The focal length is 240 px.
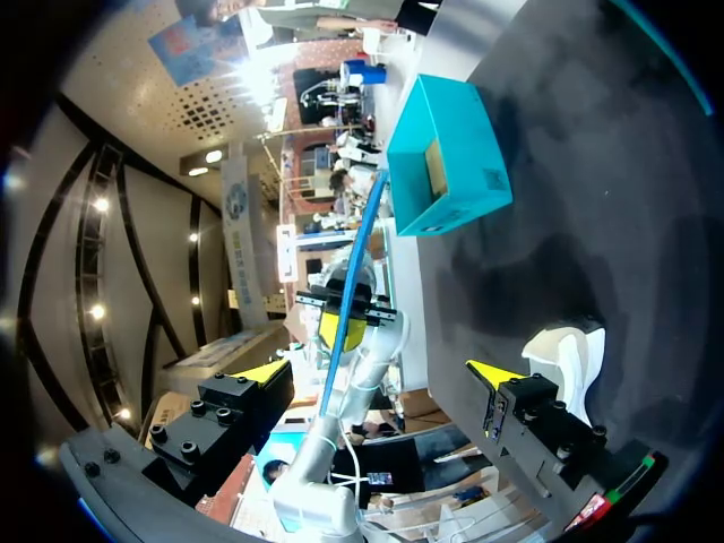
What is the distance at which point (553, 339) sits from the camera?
220 mm

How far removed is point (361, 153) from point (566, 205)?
3.64 metres

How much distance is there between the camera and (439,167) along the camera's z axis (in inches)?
25.24

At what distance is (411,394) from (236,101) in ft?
21.95

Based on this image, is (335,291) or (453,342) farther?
(453,342)

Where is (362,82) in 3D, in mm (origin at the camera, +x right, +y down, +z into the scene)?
(-313, -3848, 3492)

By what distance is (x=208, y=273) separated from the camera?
5542 millimetres

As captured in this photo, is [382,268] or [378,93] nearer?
[382,268]

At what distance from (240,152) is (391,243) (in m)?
6.13

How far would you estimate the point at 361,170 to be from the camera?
2385 millimetres

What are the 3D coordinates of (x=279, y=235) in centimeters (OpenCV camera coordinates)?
(-274.7, -118.3, 617.8)

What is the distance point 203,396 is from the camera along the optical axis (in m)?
0.06

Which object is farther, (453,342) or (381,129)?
(381,129)

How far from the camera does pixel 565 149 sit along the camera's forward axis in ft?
0.75

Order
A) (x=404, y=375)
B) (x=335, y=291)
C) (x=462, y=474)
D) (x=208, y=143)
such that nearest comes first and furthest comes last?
1. (x=335, y=291)
2. (x=462, y=474)
3. (x=404, y=375)
4. (x=208, y=143)

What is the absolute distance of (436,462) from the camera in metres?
1.04

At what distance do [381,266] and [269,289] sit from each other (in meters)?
5.94

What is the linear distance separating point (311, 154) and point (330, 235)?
4.44 meters

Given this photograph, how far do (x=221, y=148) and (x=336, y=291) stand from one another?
709.7 cm

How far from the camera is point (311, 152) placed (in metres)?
5.86

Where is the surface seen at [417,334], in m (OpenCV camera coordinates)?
(0.244, 0.346, 1.433)

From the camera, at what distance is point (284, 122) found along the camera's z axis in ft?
16.20

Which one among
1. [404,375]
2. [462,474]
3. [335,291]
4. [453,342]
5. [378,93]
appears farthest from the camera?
[378,93]
